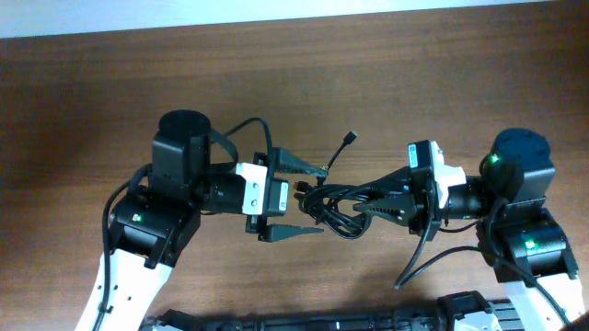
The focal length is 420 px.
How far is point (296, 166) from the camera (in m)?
0.54
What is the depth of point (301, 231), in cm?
52.4
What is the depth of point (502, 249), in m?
0.47
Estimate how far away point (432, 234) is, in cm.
52.6
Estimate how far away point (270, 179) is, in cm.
51.5
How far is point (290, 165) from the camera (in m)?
0.53
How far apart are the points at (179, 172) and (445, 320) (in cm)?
51.2
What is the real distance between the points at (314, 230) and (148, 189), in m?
0.21
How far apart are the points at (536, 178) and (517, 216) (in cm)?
7.2
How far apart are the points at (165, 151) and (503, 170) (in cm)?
37.3
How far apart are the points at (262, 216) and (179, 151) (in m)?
0.16
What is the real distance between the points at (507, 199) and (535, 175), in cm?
4.8
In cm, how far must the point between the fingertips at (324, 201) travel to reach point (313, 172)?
4.2
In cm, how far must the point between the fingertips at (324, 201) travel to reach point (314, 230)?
4.3
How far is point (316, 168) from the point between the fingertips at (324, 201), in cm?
4.6
